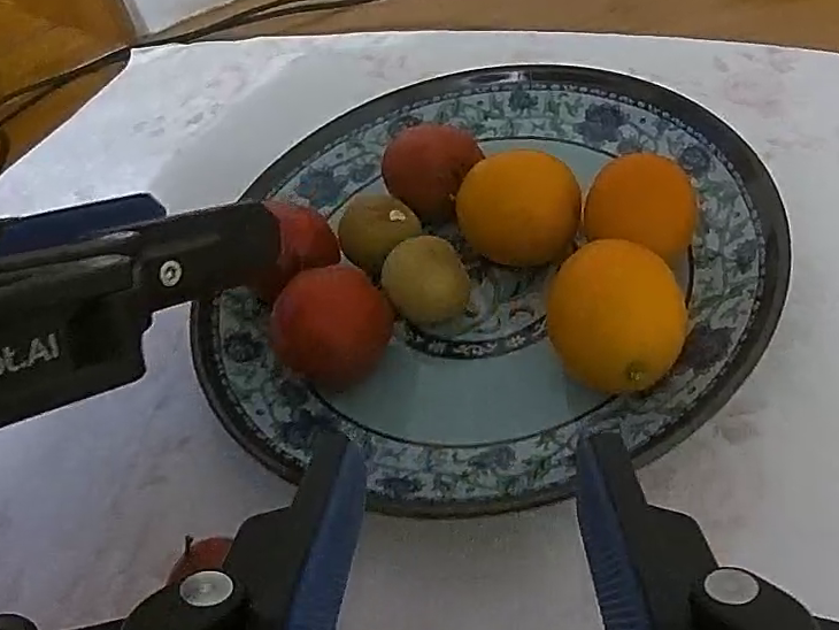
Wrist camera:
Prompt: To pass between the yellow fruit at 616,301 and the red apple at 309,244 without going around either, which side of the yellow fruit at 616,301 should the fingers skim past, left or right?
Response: left

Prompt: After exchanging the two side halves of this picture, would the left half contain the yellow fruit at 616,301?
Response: yes

